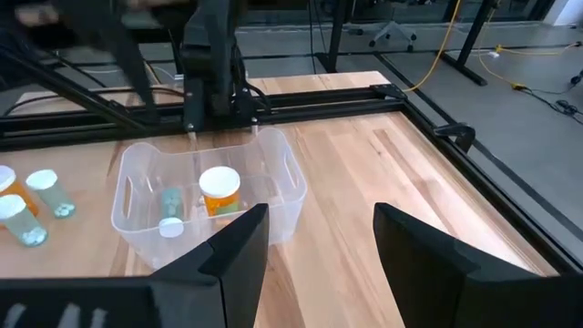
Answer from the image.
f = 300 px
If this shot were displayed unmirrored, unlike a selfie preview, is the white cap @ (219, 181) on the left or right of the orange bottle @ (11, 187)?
right

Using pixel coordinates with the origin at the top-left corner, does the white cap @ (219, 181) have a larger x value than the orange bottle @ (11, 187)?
yes

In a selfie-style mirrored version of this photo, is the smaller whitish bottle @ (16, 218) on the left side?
no

